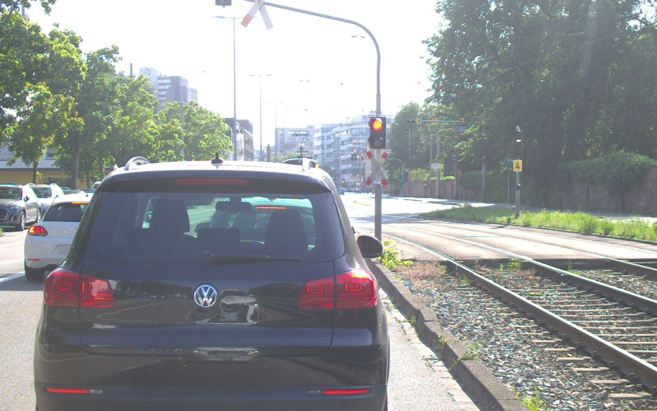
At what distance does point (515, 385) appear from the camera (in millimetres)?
9468

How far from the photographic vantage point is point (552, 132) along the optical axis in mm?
66798

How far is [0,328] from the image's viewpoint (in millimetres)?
12954

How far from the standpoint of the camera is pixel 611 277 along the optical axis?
2053 cm

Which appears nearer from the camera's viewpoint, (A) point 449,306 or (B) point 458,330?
(B) point 458,330

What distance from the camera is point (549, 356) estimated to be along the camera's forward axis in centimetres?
1127

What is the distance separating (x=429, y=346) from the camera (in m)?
12.4

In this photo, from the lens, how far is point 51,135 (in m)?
59.5

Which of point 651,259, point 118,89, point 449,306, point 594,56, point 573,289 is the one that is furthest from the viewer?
point 118,89

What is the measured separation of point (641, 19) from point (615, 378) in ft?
201

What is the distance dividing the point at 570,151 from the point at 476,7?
9.94m

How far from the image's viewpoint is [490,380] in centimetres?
927

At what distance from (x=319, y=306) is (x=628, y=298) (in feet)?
37.0

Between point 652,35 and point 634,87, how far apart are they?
115 inches

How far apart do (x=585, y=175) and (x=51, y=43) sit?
27464 millimetres

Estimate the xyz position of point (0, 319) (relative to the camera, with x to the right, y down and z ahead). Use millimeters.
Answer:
(-3653, 1261, 13793)

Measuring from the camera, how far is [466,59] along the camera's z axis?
74316 millimetres

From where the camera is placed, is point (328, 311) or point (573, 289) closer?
point (328, 311)

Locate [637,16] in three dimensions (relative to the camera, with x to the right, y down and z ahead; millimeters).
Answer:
(17038, -10350, 68370)

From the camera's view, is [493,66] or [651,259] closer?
[651,259]

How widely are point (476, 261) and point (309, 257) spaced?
57.8 ft

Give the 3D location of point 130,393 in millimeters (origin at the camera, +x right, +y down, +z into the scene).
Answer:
(-936, 884, 5871)

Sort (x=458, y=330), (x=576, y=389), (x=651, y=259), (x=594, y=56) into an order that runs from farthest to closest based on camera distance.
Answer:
(x=594, y=56)
(x=651, y=259)
(x=458, y=330)
(x=576, y=389)
